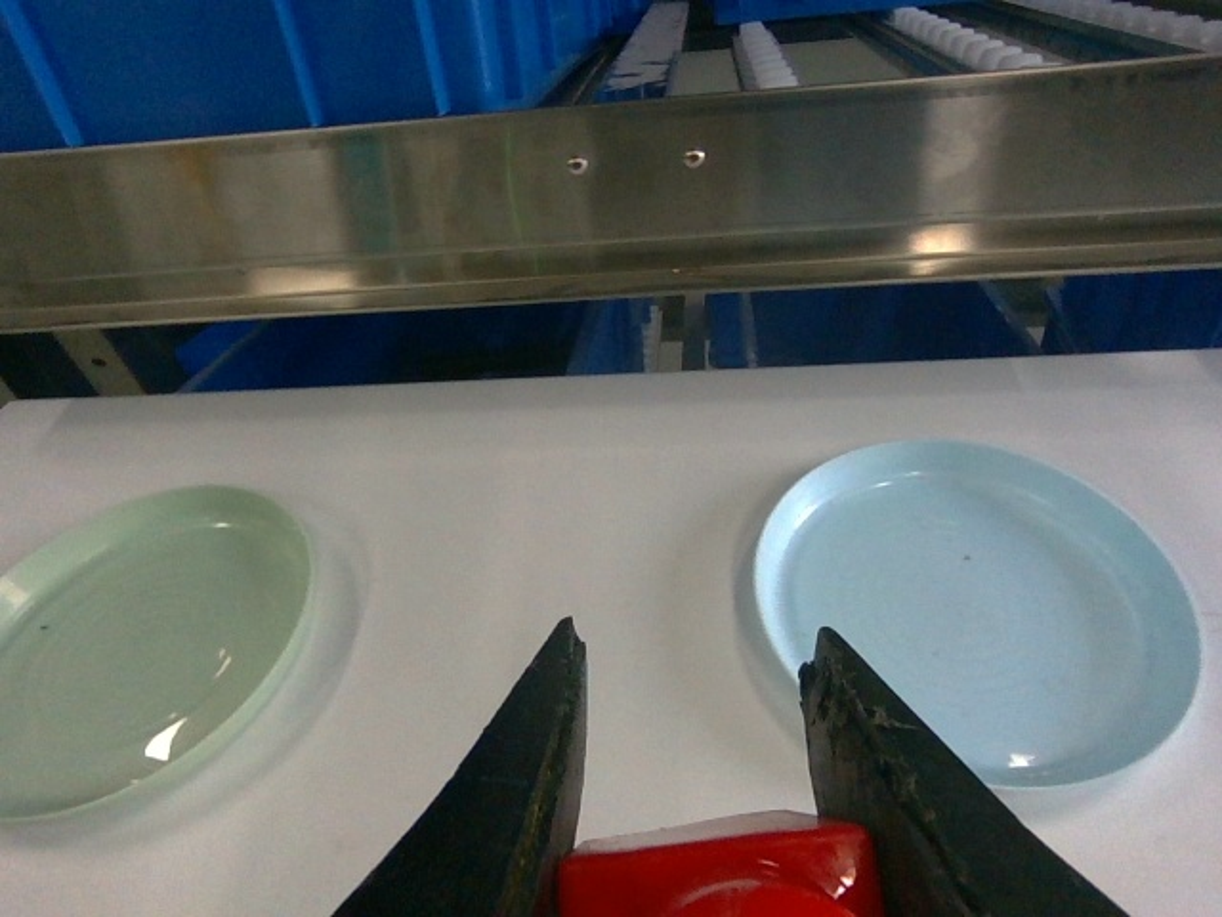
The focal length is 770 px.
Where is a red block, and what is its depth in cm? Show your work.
Location: (715, 870)
Endpoints: (560, 869), (877, 869)
Apparent size = 877 - 560 = 317 px
Actual size: about 3.1 cm
Distance from the camera = focal length * actual size / apparent size = 770 * 3.1 / 317 = 7.5 cm
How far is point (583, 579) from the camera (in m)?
0.392
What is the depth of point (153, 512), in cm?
42.6
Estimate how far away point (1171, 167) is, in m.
0.362
